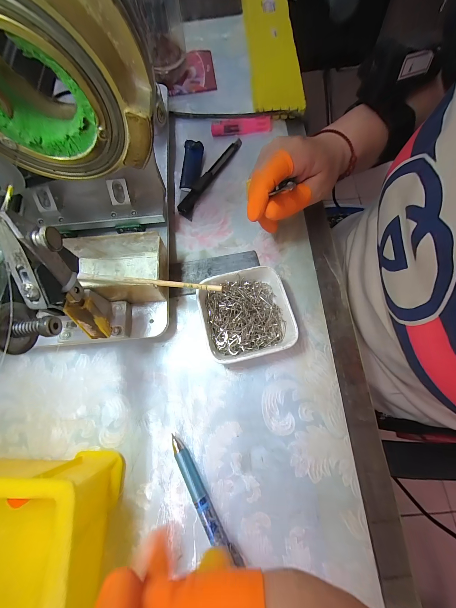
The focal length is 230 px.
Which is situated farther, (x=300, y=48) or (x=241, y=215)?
(x=300, y=48)

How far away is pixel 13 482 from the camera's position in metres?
0.14

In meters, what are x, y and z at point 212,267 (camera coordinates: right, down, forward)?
(-0.016, -0.039, 0.250)

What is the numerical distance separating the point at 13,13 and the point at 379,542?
1.226 feet

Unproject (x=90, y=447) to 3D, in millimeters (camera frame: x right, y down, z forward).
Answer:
(-120, 126, 203)

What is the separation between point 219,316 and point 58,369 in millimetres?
163

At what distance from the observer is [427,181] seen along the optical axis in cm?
16.4

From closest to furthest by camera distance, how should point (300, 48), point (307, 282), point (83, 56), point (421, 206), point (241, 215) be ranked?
point (83, 56) → point (421, 206) → point (307, 282) → point (241, 215) → point (300, 48)

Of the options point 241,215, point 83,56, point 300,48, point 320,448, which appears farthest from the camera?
point 300,48

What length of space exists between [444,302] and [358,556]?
0.650 ft

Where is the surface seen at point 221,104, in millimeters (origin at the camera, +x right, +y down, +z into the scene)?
(-9, -282, 326)

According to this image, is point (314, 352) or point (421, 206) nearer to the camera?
point (421, 206)

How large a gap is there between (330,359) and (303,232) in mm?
139

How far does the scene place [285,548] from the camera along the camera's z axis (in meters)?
0.17

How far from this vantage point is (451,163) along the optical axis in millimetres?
153

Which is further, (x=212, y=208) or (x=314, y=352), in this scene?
(x=212, y=208)

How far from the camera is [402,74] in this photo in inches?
7.78

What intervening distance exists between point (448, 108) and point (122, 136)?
0.22 meters

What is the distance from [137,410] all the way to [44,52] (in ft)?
0.78

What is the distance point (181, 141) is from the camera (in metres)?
0.32

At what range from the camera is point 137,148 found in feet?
0.49

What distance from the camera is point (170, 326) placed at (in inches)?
9.18

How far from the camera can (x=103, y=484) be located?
0.18 m
